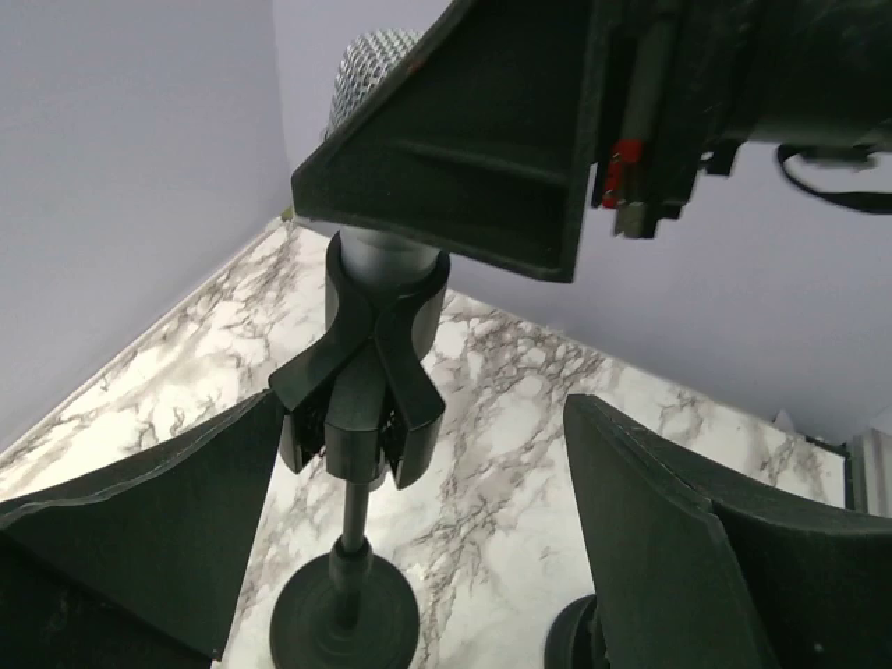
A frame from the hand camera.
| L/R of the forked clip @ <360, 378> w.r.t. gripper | left |
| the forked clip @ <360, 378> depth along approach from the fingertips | 1.9cm |
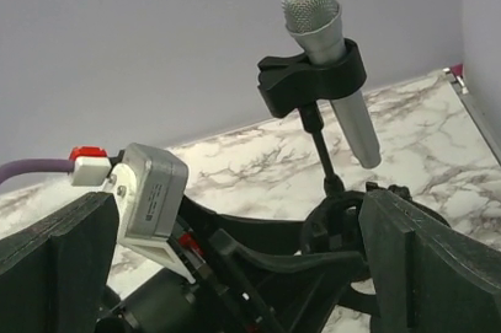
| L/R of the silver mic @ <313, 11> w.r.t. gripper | right |
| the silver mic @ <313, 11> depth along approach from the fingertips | 25.1cm |
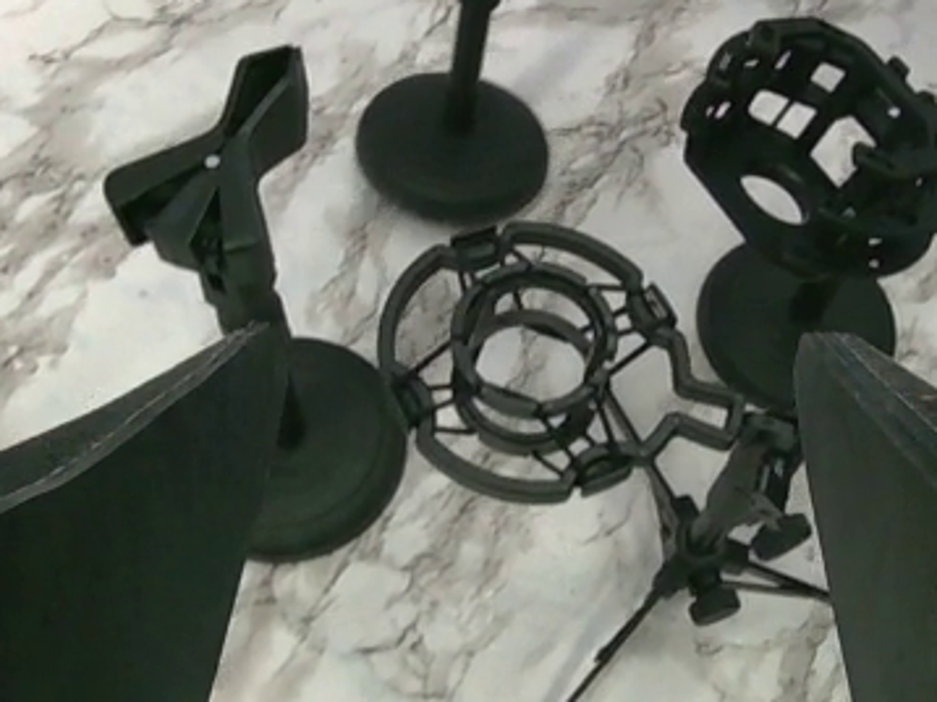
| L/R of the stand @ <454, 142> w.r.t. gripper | left |
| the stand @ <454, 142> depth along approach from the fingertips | 32.9cm |
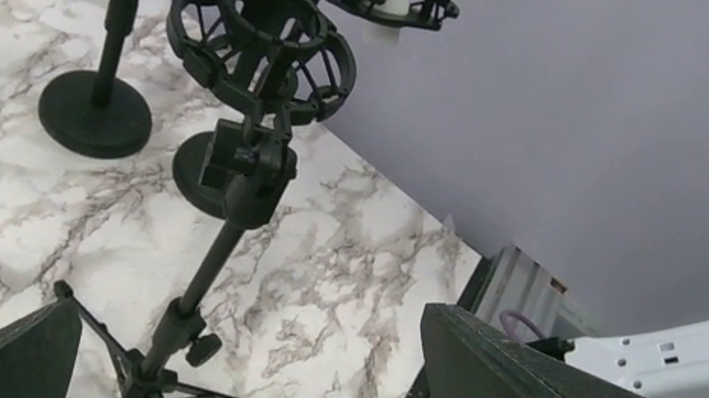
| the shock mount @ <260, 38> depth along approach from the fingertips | 15.5cm |
